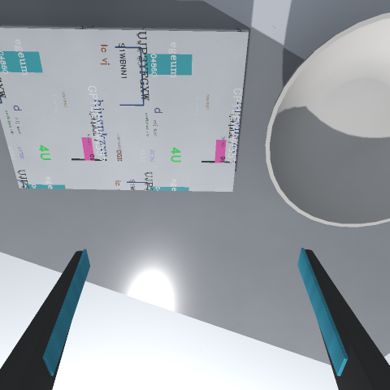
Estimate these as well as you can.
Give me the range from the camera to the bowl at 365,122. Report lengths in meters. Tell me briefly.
The distance between the lens and the bowl at 365,122 is 0.278 m.
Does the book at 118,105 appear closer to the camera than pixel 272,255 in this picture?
yes
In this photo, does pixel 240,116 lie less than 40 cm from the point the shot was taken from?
yes
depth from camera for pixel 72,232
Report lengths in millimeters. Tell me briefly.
In camera coordinates, pixel 72,232 has a depth of 336 mm.
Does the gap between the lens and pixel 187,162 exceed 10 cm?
yes
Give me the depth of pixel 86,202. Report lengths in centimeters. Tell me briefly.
The depth of pixel 86,202 is 31.8 cm.
